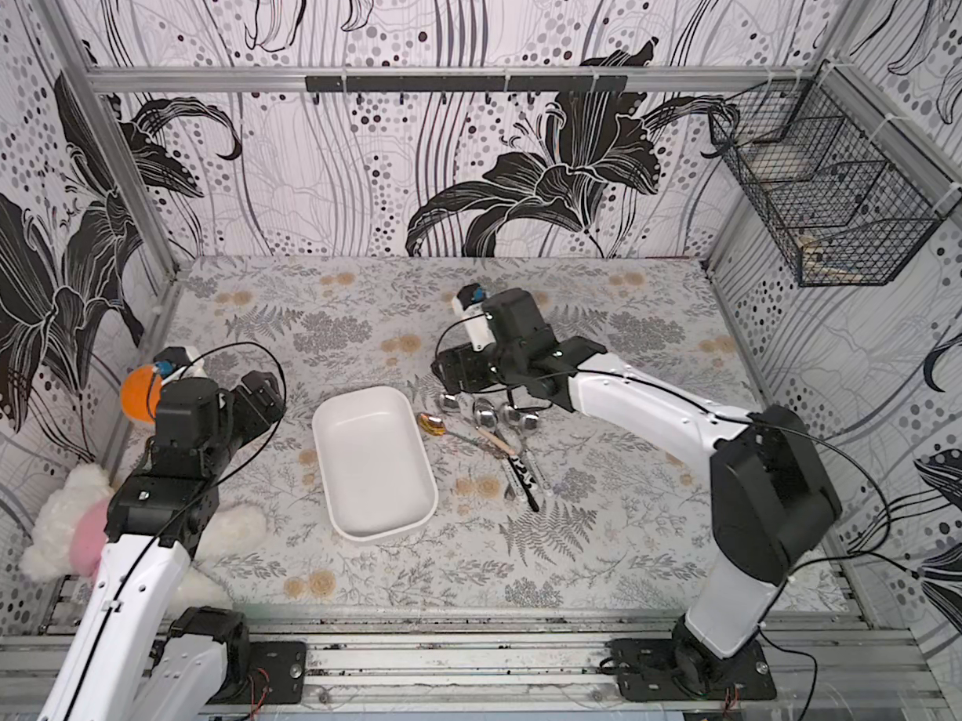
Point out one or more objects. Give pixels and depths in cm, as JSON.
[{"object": "white rectangular storage box", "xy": [376, 464], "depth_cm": 94.0}, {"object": "black bar on rail", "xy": [314, 84], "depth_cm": 92.4}, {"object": "black wire basket", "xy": [829, 176], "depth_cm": 91.1}, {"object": "white pink plush toy", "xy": [74, 524], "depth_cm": 77.8}]
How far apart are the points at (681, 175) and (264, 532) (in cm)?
99.3
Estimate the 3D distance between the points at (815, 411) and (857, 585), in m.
0.268
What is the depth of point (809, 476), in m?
0.490
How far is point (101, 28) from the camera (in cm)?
88.5
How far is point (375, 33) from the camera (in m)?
0.901
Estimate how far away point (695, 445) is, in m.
0.511
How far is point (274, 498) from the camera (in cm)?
91.3
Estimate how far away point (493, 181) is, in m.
1.119
